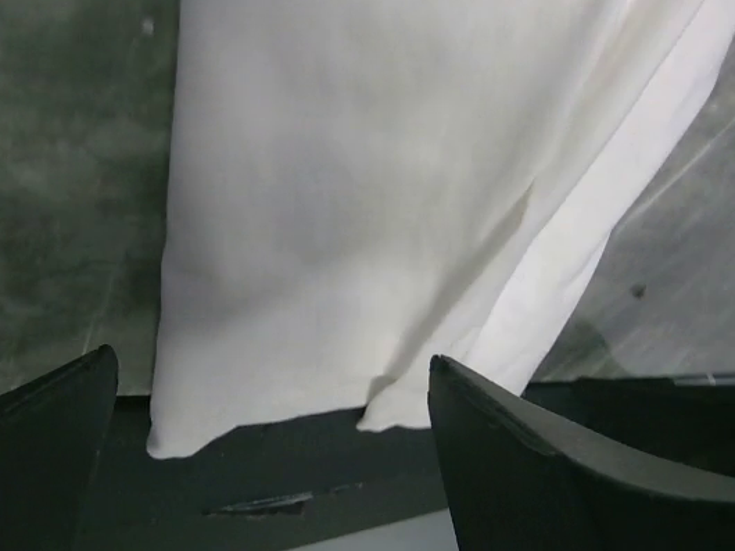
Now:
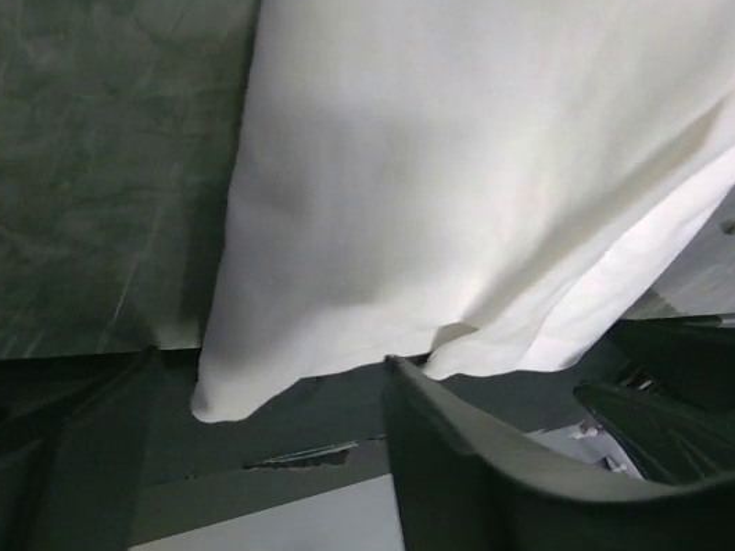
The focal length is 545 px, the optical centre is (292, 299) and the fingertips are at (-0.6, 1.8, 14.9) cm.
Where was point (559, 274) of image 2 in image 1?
[452, 325]
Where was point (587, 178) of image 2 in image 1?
[455, 247]
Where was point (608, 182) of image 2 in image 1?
[471, 251]
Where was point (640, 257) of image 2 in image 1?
[534, 314]
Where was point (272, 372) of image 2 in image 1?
[214, 411]
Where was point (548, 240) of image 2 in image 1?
[438, 298]
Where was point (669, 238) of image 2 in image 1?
[553, 297]
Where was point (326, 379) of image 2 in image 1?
[269, 428]
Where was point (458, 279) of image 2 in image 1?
[372, 335]
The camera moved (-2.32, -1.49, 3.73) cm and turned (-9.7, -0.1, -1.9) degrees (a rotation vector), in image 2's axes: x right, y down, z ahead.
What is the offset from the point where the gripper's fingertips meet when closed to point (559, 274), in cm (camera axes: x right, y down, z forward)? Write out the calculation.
Same point in image 1: (452, 325)
Lens distortion: small
Without the rotation = (452, 325) rotated by (9.7, 0.1, 1.9) degrees = (454, 238)
Parallax in x = 454 - 559 = -105 px
Pixels from centre = 454 - 292 = 162 px
Depth = (focal length * move right - pixels from centre * move ahead) / parallax = (545 * (-2.32) - 162 * 3.73) / (-105) = (-1264.4 - 604.26) / (-105) = -1868.66 / (-105) = 17.8 cm
Right of the camera = (x - centre x) * depth / focal length = (559 - 292) * 17.8 / 545 = 8.7 cm
Down from the camera = (y - centre y) * depth / focal length = (274 - 299) * 17.8 / 545 = -0.8 cm
Offset = (right, down, depth) - fingertips = (8.7, -0.8, 17.8) - (-0.6, 1.8, 14.9) = (9.3, -2.6, 2.9) cm
Would closing now pinch that exact spot? no
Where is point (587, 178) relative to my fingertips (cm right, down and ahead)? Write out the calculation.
Same point in image 1: (455, 247)
Lens distortion: small
Without the rotation = (455, 247) rotated by (9.7, 0.1, 1.9) degrees = (464, 157)
Parallax in x = 464 - 587 = -123 px
Pixels from centre = 464 - 292 = 172 px
Depth = (focal length * move right - pixels from centre * move ahead) / parallax = (545 * (-2.32) - 172 * 3.73) / (-123) = (-1264.4 - 641.56) / (-123) = -1905.96 / (-123) = 15.5 cm
Right of the camera = (x - centre x) * depth / focal length = (587 - 292) * 15.5 / 545 = 8.4 cm
Down from the camera = (y - centre y) * depth / focal length = (178 - 299) * 15.5 / 545 = -3.4 cm
Offset = (right, down, depth) - fingertips = (8.4, -3.4, 15.5) - (-0.6, 1.8, 14.9) = (9.0, -5.2, 0.6) cm
Would closing now pinch that exact spot? no
